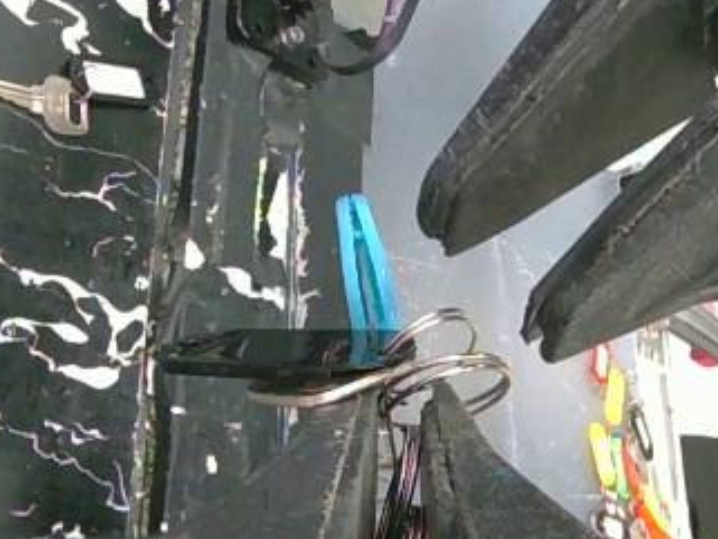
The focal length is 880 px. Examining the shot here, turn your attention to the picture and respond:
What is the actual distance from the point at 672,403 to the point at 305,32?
0.534 m

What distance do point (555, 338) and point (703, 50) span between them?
2.66 inches

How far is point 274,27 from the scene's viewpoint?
47.9cm

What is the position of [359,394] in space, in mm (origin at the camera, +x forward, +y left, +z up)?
(131, 0, -19)

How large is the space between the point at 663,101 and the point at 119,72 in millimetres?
294

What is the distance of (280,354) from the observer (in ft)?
0.479

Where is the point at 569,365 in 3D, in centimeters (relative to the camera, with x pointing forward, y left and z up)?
(67.4, -16.4, -7.5)

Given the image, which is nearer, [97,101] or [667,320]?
[97,101]

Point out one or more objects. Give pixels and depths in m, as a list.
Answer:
- silver key (41, 92): 0.362 m
- black-headed key (267, 352): 0.147 m

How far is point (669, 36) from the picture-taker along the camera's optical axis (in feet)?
0.446

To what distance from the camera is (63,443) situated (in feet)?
1.092

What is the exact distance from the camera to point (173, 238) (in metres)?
0.399

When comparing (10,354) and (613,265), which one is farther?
(10,354)

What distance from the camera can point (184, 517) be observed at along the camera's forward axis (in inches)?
14.54

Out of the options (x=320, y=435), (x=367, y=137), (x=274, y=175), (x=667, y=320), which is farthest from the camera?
(x=667, y=320)

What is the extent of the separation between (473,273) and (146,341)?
0.280 meters

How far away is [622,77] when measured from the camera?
0.134 metres

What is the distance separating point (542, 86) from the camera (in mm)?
120
